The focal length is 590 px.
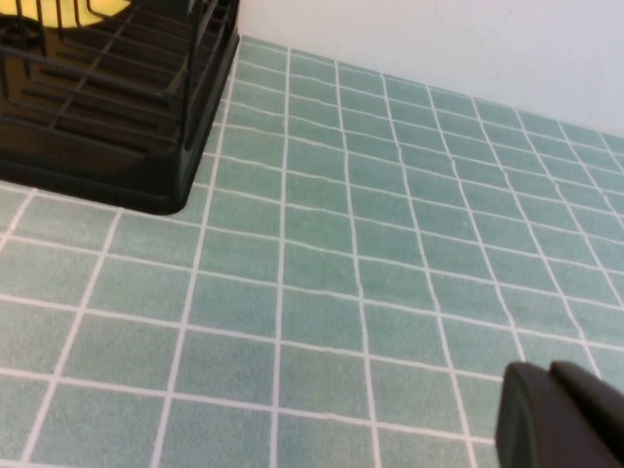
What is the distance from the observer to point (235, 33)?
49.3 centimetres

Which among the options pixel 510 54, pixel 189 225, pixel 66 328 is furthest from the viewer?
pixel 510 54

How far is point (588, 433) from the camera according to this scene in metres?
0.086

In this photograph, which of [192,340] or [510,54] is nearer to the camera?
[192,340]

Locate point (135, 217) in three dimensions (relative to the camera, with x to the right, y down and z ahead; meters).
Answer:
(-0.093, -0.013, 0.325)

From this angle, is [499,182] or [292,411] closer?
[292,411]

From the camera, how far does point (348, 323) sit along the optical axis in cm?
31.4

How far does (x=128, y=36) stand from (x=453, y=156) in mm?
267

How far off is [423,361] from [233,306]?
10.4 cm

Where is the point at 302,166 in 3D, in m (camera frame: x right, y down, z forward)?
(-0.001, -0.052, 0.407)

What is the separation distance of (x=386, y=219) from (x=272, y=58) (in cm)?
20.3

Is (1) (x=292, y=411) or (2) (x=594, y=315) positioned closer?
(1) (x=292, y=411)

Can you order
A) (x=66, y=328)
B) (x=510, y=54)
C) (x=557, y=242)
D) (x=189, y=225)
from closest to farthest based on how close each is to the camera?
(x=66, y=328) → (x=189, y=225) → (x=557, y=242) → (x=510, y=54)

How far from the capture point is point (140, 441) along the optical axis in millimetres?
237

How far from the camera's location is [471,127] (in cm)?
52.3

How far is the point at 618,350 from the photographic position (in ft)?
1.184

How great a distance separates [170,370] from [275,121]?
23.1 centimetres

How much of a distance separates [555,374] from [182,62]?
15.32 inches

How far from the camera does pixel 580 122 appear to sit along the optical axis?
0.593 m

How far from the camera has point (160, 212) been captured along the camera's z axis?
1.092ft

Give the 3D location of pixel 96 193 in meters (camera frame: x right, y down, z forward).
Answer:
(-0.114, -0.026, 0.324)

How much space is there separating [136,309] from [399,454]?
13.9 centimetres

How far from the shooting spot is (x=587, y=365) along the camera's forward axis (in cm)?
34.4
